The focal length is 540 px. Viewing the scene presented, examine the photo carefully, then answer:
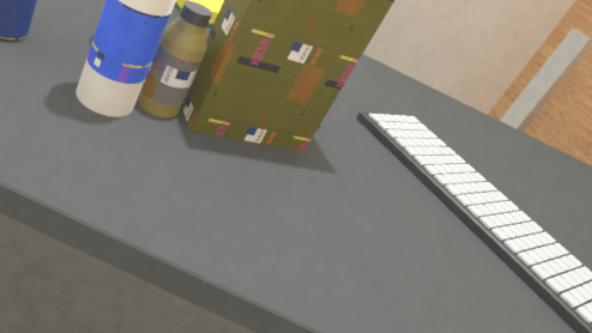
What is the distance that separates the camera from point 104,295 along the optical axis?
146.8 centimetres

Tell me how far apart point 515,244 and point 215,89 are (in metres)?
0.400

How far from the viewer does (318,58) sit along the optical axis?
0.569 m

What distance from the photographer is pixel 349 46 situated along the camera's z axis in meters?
0.574

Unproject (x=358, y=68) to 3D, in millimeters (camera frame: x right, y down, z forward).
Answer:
(115, -182, 1014)

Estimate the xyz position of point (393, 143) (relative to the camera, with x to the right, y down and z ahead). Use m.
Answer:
(0.132, -0.034, 0.770)

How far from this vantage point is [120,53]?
48.1 centimetres

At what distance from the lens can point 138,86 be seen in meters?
0.520

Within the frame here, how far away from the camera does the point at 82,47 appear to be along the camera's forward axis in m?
0.598

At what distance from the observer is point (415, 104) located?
994 millimetres

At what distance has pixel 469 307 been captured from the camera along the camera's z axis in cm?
56.4
